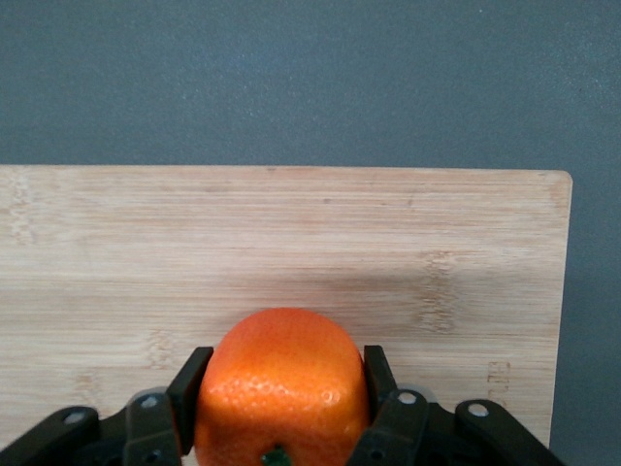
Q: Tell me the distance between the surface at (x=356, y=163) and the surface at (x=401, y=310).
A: 68 mm
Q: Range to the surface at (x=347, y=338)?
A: 143 mm
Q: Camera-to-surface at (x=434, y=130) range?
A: 169 mm
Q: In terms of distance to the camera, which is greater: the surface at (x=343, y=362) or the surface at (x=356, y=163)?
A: the surface at (x=356, y=163)
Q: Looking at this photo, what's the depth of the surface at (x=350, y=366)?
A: 128 mm
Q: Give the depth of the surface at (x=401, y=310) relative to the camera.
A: 165 mm
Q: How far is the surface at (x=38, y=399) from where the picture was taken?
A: 175 mm
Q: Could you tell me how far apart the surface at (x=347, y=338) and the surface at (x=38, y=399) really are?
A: 150 mm
